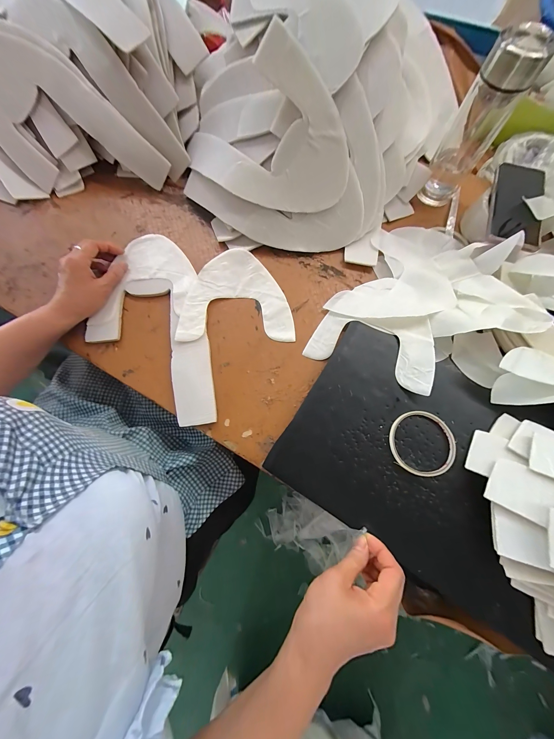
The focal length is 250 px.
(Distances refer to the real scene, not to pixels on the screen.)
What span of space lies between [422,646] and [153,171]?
1.533m

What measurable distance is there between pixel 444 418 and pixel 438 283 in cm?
21.0

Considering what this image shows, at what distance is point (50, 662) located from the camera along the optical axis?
0.434 feet

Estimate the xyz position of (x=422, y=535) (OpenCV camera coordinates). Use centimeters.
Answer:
(18.1, 20.7, 31.4)

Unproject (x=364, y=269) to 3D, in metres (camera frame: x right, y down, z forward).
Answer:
(0.151, -0.174, 0.437)

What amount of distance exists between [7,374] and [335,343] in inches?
18.82

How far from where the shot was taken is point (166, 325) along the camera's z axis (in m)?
0.410

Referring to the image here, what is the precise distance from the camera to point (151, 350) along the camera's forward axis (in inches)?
15.81

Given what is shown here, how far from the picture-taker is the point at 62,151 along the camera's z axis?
44.7 cm

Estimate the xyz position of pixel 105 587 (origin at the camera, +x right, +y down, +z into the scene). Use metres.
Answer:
(-0.115, 0.147, 0.169)

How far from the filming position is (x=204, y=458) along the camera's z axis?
1.352 feet

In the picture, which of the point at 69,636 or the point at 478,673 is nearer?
the point at 69,636

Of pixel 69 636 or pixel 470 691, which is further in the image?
pixel 470 691

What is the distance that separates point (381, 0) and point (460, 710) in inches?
64.01

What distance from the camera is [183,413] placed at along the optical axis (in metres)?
0.365

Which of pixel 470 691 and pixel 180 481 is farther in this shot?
pixel 470 691

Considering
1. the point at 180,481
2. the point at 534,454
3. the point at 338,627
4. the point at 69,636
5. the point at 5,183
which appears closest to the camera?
the point at 69,636

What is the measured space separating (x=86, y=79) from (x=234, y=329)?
1.579ft

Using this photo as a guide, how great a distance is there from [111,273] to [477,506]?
24.41 inches

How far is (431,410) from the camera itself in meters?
0.354

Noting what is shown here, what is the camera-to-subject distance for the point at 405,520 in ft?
1.040

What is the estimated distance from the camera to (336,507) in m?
0.323

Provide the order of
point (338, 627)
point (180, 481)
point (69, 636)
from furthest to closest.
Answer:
point (180, 481), point (338, 627), point (69, 636)
